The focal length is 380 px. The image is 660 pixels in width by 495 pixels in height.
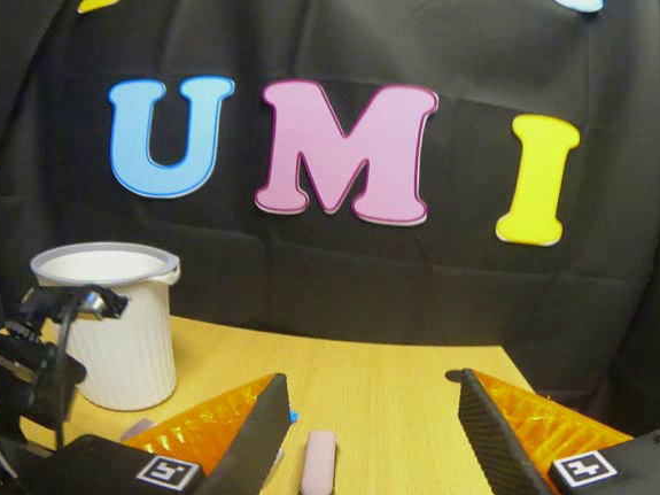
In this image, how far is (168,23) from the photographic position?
2.172ft

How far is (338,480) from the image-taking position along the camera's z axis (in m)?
0.364

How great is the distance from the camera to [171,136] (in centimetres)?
72.0

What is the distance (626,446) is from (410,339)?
2.401 ft

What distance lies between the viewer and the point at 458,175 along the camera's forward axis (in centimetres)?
66.7

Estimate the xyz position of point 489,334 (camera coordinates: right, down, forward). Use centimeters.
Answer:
(34.7, 22.7, 73.9)

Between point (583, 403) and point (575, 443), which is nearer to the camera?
point (575, 443)

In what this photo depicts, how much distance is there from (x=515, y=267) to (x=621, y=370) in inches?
18.79

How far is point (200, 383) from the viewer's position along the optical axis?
0.552 metres

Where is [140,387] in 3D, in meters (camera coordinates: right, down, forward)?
(-0.270, 0.225, 0.433)

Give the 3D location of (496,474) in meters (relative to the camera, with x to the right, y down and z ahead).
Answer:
(0.049, 0.083, 0.085)

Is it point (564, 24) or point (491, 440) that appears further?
point (564, 24)

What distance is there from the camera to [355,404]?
1.762 ft

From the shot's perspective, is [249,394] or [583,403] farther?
[583,403]

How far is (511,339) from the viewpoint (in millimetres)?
735

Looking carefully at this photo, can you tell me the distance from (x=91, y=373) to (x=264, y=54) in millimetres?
723

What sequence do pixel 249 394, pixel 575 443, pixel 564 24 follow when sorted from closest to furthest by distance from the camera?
pixel 575 443 < pixel 249 394 < pixel 564 24

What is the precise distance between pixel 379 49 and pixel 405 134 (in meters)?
0.211

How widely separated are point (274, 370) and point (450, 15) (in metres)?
0.880

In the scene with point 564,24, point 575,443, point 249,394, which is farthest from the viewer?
point 564,24

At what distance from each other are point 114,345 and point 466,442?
19.66 inches

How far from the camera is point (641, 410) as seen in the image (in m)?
0.559

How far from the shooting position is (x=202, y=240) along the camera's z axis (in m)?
0.765
